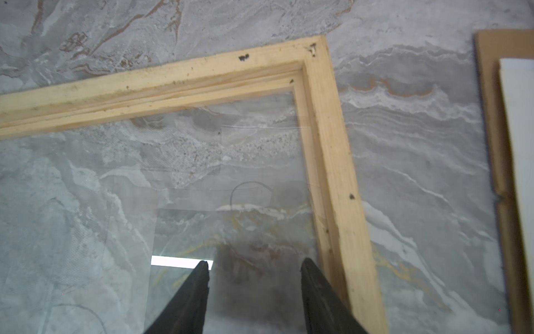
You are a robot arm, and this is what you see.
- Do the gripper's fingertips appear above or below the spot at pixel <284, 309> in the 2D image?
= above
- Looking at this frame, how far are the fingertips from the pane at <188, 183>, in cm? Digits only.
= 6.2
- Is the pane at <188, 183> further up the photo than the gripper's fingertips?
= yes
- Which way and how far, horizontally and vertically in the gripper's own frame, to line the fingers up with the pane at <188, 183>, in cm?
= 4.1 to the left, 2.3 up
